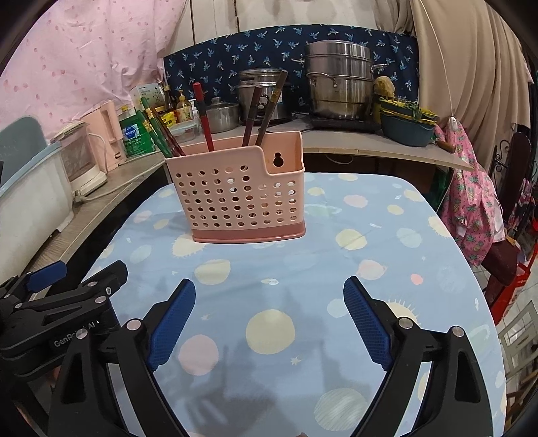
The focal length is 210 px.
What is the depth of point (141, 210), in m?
0.439
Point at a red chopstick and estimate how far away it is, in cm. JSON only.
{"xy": [197, 87], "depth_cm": 16.8}
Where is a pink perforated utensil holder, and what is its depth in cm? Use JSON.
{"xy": [238, 195], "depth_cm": 27.4}
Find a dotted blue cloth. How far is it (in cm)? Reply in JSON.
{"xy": [269, 357], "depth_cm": 18.1}
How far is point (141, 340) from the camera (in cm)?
6.1
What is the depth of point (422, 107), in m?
0.721
